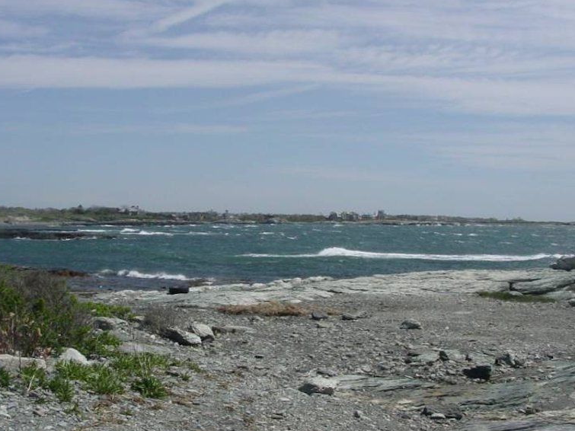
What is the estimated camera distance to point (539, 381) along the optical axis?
11826 mm

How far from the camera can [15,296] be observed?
38.5ft

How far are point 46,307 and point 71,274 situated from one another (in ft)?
103

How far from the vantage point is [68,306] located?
12.6m

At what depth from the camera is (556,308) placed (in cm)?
2587

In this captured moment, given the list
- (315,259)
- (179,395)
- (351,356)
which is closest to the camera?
(179,395)

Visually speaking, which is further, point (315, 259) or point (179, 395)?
point (315, 259)

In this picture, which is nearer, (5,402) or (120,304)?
(5,402)

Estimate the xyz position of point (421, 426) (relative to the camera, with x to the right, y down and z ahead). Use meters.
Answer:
(1.73, 2.71, 9.72)

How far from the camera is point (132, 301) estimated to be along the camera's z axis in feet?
88.6

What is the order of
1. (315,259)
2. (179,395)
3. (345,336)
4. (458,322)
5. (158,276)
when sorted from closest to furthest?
(179,395) < (345,336) < (458,322) < (158,276) < (315,259)

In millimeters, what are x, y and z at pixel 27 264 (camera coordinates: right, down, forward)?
(-18122, 3437, 52471)

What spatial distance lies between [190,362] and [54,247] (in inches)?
2426

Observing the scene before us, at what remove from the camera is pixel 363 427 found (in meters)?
9.40

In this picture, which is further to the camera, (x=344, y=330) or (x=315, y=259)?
(x=315, y=259)

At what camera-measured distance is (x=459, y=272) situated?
38416 millimetres

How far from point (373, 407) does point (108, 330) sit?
6364 mm

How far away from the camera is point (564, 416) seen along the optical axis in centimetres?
942

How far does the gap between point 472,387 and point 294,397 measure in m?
3.00

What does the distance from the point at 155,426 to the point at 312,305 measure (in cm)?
1743

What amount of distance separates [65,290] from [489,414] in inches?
313

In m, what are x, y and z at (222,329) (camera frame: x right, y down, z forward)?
(-1.56, 2.71, 17.88)

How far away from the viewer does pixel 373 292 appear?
3097 cm
